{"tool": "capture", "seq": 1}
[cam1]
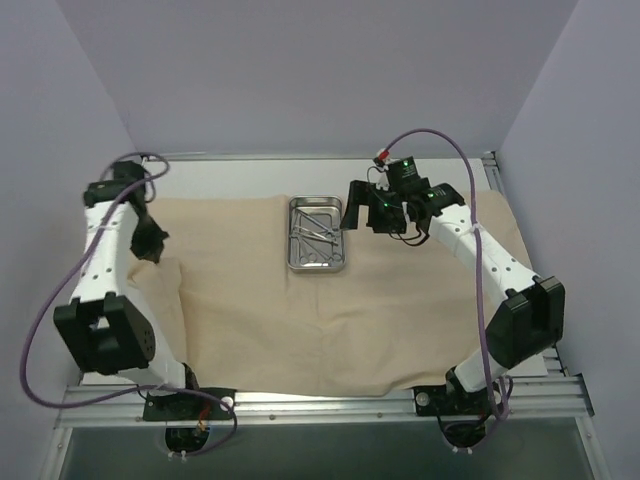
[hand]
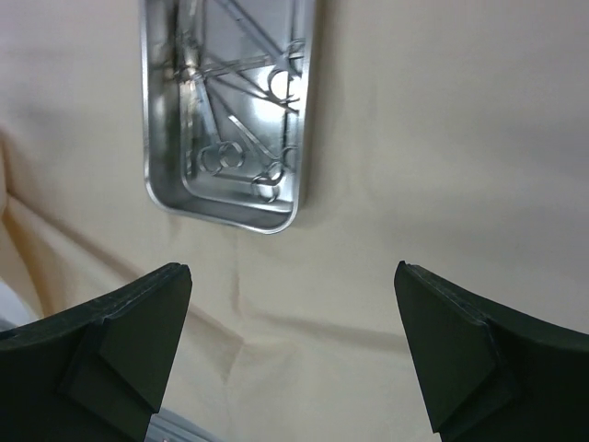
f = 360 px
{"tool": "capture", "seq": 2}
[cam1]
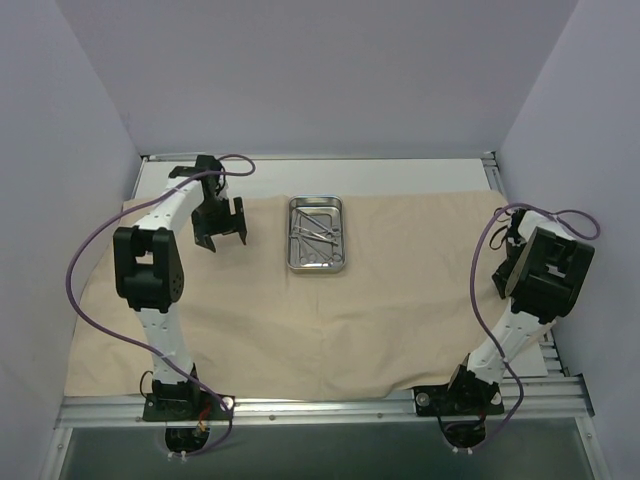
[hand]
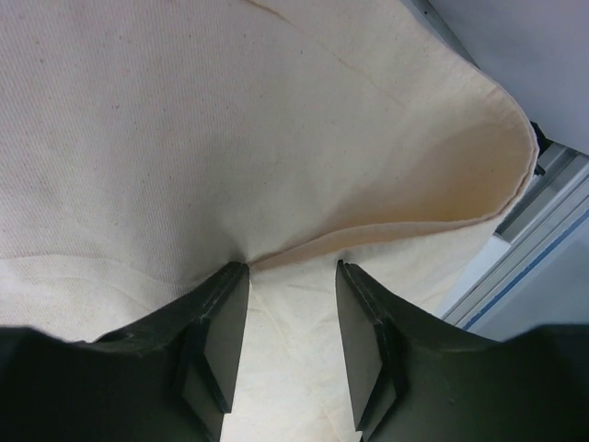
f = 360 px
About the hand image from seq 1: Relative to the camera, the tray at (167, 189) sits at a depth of 36.3 cm.
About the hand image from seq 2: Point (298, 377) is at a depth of 23.4 cm.
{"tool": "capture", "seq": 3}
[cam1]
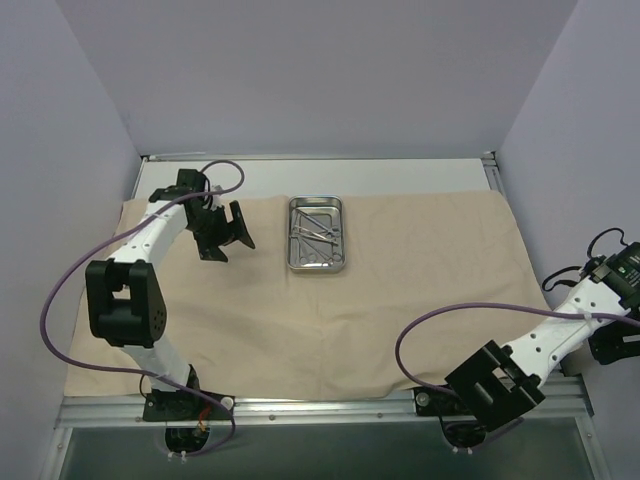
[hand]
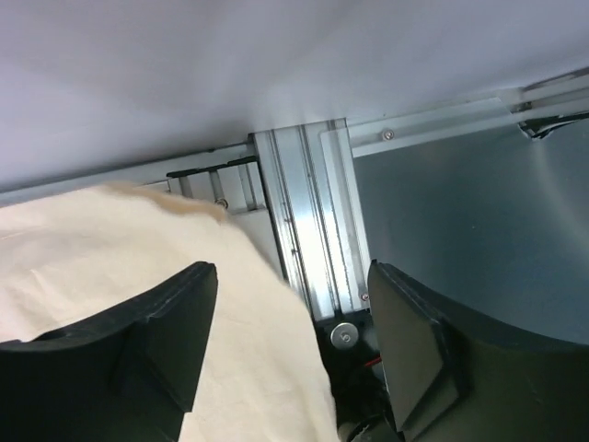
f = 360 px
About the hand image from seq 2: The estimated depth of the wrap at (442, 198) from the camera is 15.8 cm.
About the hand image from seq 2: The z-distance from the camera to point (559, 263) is 32.8 cm.
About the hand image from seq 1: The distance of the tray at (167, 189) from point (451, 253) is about 27.1 cm.
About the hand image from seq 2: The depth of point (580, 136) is 21.9 cm.
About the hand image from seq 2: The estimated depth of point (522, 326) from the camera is 40.9 cm.
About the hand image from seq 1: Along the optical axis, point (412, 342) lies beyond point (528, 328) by 5.0 cm.
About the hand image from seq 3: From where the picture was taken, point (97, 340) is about 6.7 cm away.
